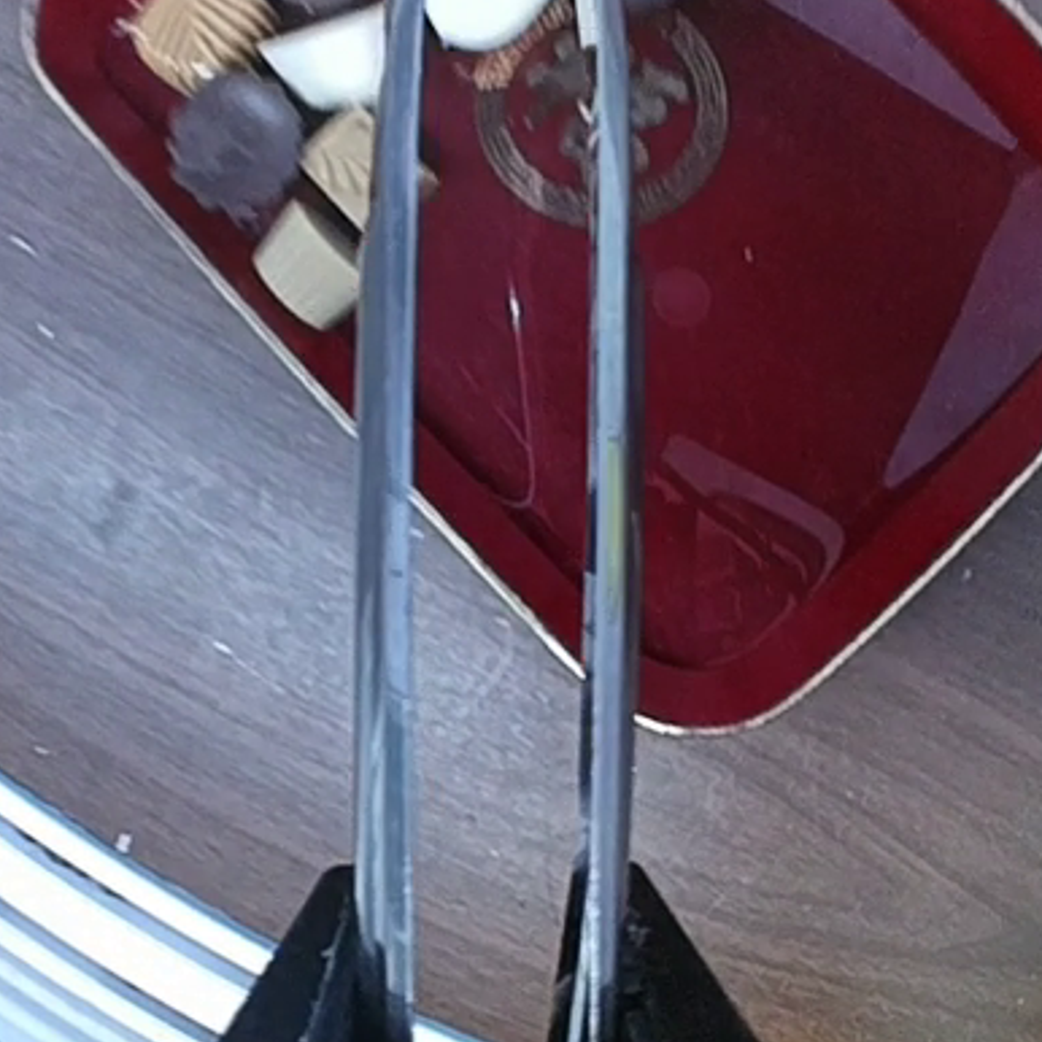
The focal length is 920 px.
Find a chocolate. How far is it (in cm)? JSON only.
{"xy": [236, 136], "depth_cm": 18.1}
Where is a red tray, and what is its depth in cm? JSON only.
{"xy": [902, 241], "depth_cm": 18.5}
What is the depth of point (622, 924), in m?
0.074
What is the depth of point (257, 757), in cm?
21.0
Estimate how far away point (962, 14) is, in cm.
17.3
